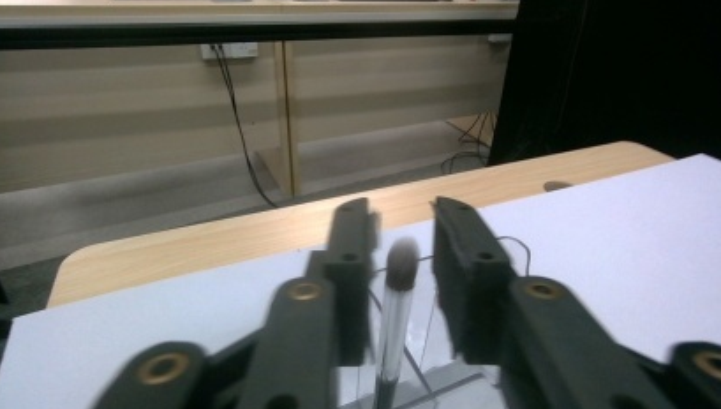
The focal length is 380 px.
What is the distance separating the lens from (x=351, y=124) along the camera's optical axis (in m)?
1.576

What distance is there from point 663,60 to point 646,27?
117 mm

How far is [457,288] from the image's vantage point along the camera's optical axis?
3.35 inches

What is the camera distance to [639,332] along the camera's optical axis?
0.906 ft

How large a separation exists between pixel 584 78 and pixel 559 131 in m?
0.226

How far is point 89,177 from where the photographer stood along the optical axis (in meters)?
1.225

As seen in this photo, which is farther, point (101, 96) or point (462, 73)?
point (462, 73)

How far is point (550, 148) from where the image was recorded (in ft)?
5.023

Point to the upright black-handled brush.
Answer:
(397,304)

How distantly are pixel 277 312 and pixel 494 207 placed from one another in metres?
0.377

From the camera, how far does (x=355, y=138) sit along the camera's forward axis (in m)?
1.831

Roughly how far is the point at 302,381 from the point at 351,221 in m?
0.052

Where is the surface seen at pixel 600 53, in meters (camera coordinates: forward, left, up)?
(1.216, -0.774, 0.487)

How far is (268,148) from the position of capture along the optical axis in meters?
1.497

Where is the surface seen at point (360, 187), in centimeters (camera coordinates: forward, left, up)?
(172.6, 0.0, 7.5)

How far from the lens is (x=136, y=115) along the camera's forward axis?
1.194 metres

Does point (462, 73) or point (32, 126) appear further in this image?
point (462, 73)

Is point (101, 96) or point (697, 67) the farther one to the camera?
point (101, 96)
